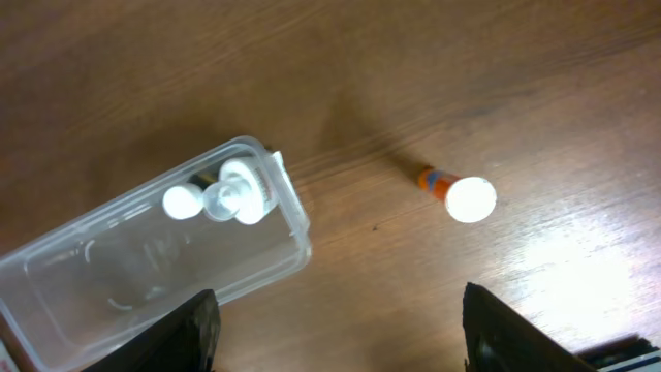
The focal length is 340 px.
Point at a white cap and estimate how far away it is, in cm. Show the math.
Pixel: (471, 196)
Opposite edges: (445, 199), (496, 199)
Size in the image = 496 - 445 = 51 px
Physical size ≈ 3.7 cm
Depth = focal length * physical size / size in the image = 340 * 3.7 / 51 = 24.7 cm
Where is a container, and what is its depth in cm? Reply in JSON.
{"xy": [114, 269], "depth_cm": 43.4}
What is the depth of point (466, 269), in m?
0.395
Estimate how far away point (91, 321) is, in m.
0.448
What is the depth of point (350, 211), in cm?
39.7
